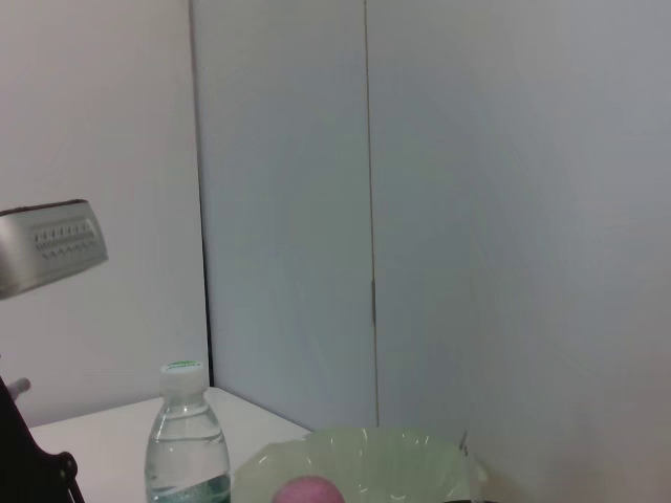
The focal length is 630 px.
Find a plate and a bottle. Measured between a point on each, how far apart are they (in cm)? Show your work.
Plate: pixel (367, 461), depth ≈ 63.2 cm
Bottle: pixel (188, 444), depth ≈ 44.7 cm
Difference in the image plane ≈ 15.1 cm
Depth difference = 63.2 − 44.7 = 18.5 cm
Straight-line distance = √(difference in the image plane² + depth difference²) = √(15.1² + 18.5²) = 23.9 cm
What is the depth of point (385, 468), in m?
0.625
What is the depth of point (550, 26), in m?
0.483
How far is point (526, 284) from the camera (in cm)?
52.1
